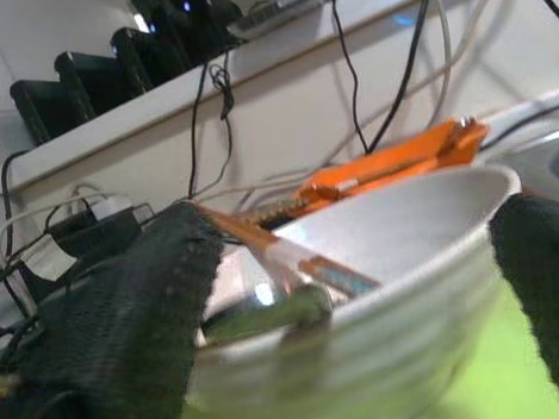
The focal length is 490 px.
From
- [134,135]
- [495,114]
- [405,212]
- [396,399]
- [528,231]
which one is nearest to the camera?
[528,231]

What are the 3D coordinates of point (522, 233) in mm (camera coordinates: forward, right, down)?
(88, 46, 5)

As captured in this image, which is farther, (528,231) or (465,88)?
(465,88)

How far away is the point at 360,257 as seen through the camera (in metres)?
0.269

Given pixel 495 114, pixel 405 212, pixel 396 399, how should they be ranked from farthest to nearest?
pixel 495 114 → pixel 405 212 → pixel 396 399

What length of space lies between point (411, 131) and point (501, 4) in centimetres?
18.5

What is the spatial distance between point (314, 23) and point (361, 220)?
0.384 metres

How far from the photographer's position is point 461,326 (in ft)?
0.571

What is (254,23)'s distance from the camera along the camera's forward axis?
0.564 m

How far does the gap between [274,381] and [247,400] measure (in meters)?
0.016

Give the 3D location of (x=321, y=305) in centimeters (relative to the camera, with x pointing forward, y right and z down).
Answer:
(14.4, 1.3, 2.9)

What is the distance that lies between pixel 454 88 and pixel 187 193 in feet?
1.296

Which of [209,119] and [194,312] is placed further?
[209,119]

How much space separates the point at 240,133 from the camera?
0.670 m

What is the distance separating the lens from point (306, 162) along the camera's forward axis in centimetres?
65.4

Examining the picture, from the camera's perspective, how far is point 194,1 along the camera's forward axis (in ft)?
2.178

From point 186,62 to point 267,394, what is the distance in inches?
24.21

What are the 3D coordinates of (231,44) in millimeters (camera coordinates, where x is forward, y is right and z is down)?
(626, -61, -214)

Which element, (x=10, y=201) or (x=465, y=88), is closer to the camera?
(x=465, y=88)

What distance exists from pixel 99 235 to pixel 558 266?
23.95 inches

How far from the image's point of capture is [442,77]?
59.1cm

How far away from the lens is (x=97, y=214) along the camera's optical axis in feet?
2.100

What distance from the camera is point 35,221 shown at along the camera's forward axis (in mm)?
734
